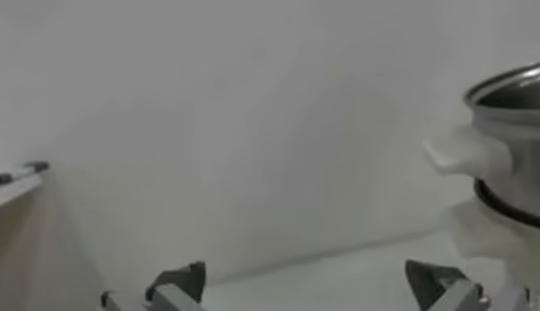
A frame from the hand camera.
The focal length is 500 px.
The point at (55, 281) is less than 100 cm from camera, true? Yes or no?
Yes
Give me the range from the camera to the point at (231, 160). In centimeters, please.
68 cm
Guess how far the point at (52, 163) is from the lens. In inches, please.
27 in
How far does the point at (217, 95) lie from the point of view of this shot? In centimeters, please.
67 cm
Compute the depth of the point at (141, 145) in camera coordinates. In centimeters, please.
69 cm
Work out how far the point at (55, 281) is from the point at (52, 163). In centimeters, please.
18 cm
